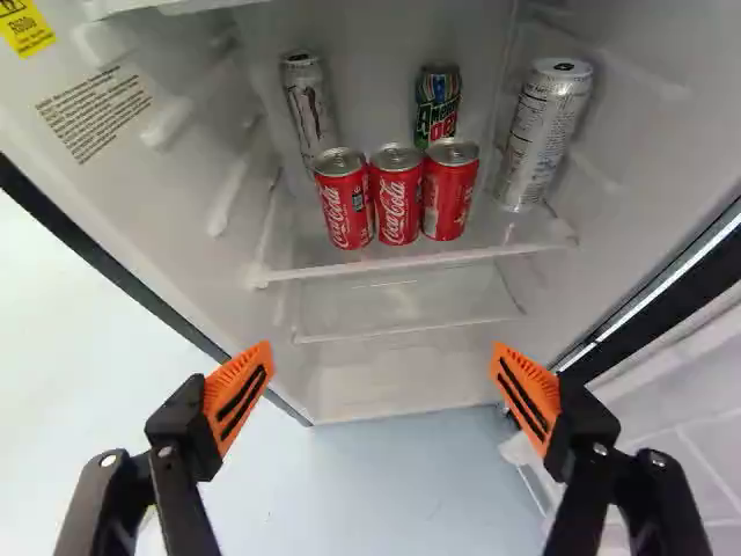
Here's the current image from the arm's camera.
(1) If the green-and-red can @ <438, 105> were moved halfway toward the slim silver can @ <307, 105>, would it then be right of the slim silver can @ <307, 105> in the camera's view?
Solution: Yes.
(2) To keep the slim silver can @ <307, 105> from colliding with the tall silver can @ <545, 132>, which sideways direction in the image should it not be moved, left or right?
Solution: Right.
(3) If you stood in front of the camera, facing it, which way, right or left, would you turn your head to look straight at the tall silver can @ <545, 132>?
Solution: Left.
